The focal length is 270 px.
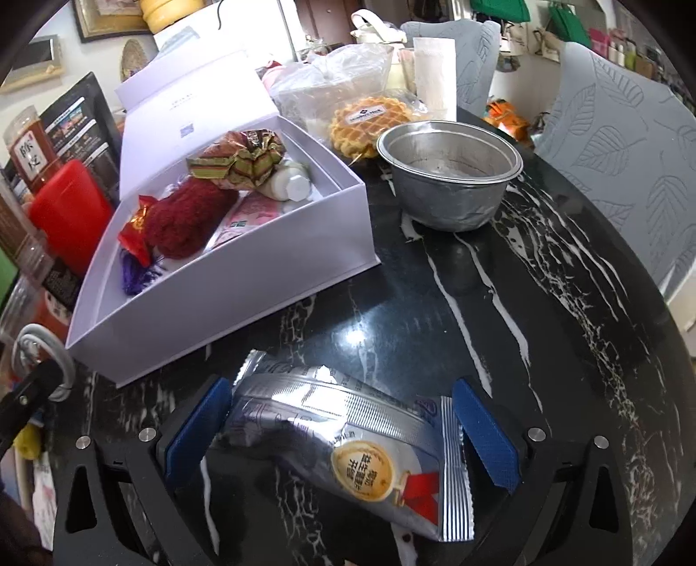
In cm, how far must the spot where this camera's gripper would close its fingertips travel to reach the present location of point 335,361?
0.9

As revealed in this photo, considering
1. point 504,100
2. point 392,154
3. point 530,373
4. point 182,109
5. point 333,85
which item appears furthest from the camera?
point 504,100

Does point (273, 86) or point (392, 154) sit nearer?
point (392, 154)

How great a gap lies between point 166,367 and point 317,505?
0.435 ft

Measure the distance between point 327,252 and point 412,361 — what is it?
0.073 m

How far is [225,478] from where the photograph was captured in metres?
0.107

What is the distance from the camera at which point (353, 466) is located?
0.247 ft

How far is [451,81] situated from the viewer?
217 millimetres

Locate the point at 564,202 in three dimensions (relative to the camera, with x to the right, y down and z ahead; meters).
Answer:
(0.208, -0.089, 0.175)

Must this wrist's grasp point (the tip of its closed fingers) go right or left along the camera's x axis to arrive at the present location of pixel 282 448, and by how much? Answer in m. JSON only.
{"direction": "left", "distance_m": 0.024}

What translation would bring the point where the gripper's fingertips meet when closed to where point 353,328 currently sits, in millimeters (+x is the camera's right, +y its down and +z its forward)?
(5, -20, 17)

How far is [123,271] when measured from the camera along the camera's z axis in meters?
0.204

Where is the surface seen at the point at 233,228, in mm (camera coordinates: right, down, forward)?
(-88, -55, 199)

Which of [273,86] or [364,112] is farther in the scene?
[273,86]

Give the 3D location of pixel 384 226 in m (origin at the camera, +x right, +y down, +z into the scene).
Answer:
(0.031, -0.051, 0.188)

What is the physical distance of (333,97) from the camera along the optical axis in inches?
8.98

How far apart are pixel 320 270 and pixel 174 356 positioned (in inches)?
4.52

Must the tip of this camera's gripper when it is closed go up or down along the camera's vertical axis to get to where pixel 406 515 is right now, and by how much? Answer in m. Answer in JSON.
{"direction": "down", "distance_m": 0.037}

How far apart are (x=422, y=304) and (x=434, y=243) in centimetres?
5.1

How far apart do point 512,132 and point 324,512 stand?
79.64 inches

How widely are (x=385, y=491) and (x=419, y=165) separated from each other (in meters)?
0.210

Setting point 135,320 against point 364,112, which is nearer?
point 135,320

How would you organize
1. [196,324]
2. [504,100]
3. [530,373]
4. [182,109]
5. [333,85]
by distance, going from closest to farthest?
[530,373]
[196,324]
[333,85]
[182,109]
[504,100]

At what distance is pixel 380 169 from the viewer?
0.763 ft

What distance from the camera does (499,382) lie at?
0.112m

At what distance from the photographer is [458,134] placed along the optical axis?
0.556 ft

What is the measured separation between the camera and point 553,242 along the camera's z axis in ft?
0.499
